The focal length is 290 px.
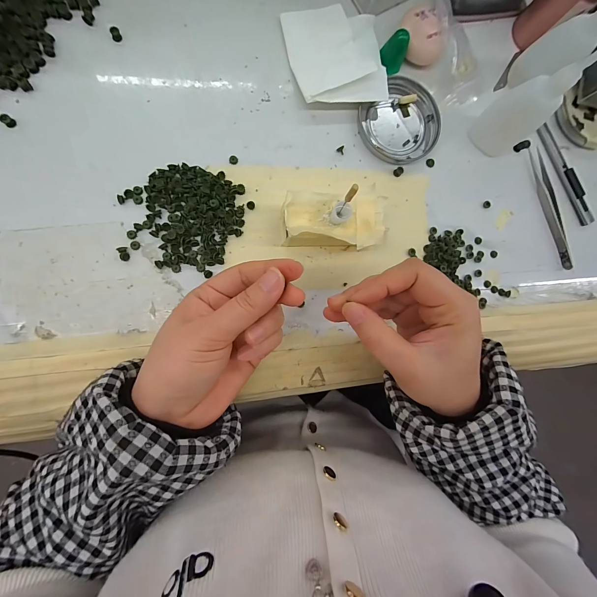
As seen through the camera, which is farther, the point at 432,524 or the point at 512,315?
the point at 512,315

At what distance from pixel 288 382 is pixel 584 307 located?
1.022 ft

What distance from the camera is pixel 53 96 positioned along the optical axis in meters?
0.227

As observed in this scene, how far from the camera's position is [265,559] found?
15.9cm

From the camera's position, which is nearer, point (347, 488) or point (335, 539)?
point (335, 539)

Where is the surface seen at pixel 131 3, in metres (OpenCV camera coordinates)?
(-0.139, -0.245, 0.237)

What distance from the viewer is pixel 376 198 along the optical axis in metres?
0.232

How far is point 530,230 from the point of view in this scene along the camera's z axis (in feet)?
0.961

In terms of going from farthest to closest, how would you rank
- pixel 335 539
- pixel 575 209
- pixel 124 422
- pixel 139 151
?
pixel 575 209, pixel 139 151, pixel 335 539, pixel 124 422

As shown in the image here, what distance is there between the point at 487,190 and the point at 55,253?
15.30 inches

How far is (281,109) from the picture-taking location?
255 mm

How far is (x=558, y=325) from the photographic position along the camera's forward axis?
290 millimetres

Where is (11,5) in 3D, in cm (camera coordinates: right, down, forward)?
(-21.4, -21.8, 21.3)

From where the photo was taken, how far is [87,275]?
0.223m

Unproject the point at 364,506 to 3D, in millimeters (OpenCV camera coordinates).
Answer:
(45, 142, 195)

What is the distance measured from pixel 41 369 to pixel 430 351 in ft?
0.905

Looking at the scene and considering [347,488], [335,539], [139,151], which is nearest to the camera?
[335,539]

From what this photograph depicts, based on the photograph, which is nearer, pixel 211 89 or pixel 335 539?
pixel 335 539

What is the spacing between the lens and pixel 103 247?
0.226 meters

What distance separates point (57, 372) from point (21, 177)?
0.153m

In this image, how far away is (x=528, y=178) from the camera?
29.3cm

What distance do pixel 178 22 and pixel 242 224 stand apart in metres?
0.181

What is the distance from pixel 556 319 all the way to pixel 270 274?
30.4 cm
